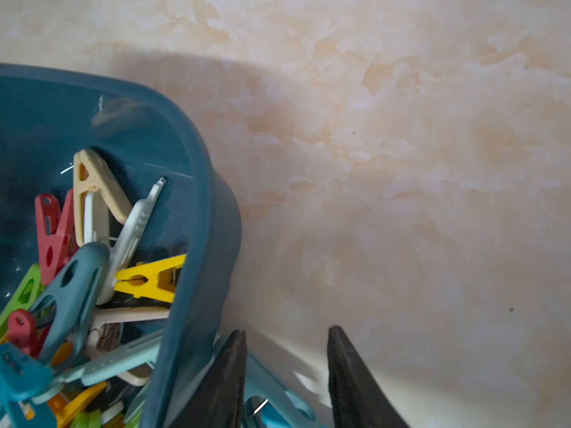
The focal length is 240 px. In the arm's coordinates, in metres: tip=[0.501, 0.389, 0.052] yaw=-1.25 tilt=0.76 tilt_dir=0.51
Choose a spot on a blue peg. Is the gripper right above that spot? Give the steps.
Blue peg: pixel (279, 400)
Going straight down, the gripper lands at: (301, 330)
Gap right in the image ≈ -0.009 m
Gap up in the image ≈ -0.026 m
Image right, in the arm's axes = (cos(yaw), sin(yaw)) = (cos(-1.25), sin(-1.25)) = (0.315, -0.949)
Image up, in the arm's axes = (-sin(yaw), cos(yaw)) = (0.949, 0.315)
Move = gap right * image right + gap up * image up = -0.009 * (0.315, -0.949) + (-0.026) * (0.949, 0.315) = (-0.028, 0.000) m
Target = tip + move = (0.501, 0.389) + (-0.028, 0.000) = (0.473, 0.389) m
Distance to move = sqrt((-0.028)^2 + 0.000^2) = 0.028 m
Lined up (within 0.02 m)? 0.028 >= 0.02, so no
